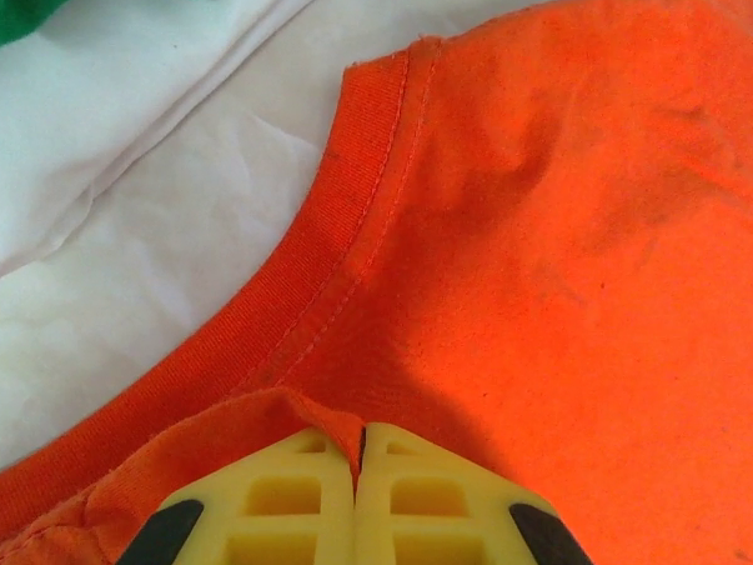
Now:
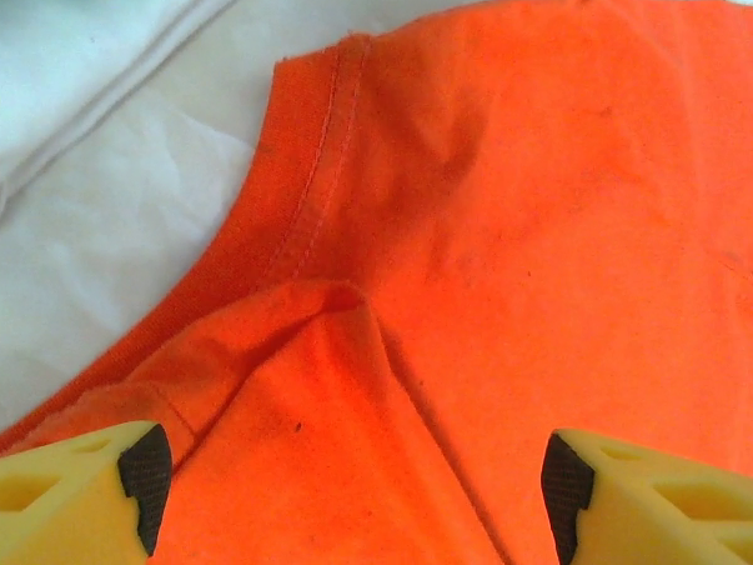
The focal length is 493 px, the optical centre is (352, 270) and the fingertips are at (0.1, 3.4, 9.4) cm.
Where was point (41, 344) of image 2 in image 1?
[121, 336]
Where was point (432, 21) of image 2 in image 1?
[507, 21]
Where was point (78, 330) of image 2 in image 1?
[153, 325]
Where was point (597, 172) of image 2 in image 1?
[683, 178]
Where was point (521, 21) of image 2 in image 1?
[603, 18]
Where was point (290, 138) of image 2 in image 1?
[357, 144]
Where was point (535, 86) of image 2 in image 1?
[615, 87]
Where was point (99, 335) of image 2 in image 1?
[172, 331]
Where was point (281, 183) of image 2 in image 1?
[347, 188]
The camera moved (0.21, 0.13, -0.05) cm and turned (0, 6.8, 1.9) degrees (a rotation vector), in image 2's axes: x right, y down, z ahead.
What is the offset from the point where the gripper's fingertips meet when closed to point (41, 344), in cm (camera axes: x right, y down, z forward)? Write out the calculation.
Match in image 1: (121, 336)
Lens distortion: small
With the camera's turn undone = (121, 336) rotated by (0, -6.8, -1.9) degrees = (48, 350)
Shift in x = 48 - 41 = 7 px, too small to triangulate
Estimated depth ~ 12.9 cm
Right of the camera = (x - centre x) * depth / focal length = (41 - 352) * 12.9 / 493 = -8.1 cm
Down from the camera = (y - centre y) * depth / focal length = (344 - 270) * 12.9 / 493 = 1.9 cm
From the fingertips = (right, down, depth) - fingertips = (-8.1, 1.9, 12.9) - (0.1, 3.4, 9.4) = (-8.2, -1.5, 3.5) cm
Is that point where the fingertips would close? no
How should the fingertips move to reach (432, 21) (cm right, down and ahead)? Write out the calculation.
Match in image 1: (507, 21)
Lens distortion: small
With the camera's turn undone = (507, 21) rotated by (0, -6.8, -1.9) degrees = (437, 24)
Shift in x = 437 - 432 = 5 px, too small to triangulate
Estimated depth ~ 17.2 cm
Right of the camera = (x - centre x) * depth / focal length = (432 - 352) * 17.2 / 493 = 2.8 cm
Down from the camera = (y - centre y) * depth / focal length = (21 - 270) * 17.2 / 493 = -8.7 cm
From the fingertips = (right, down, depth) - fingertips = (2.8, -8.7, 17.2) - (0.1, 3.4, 9.4) = (2.7, -12.1, 7.8) cm
Is that point where the fingertips would close? no
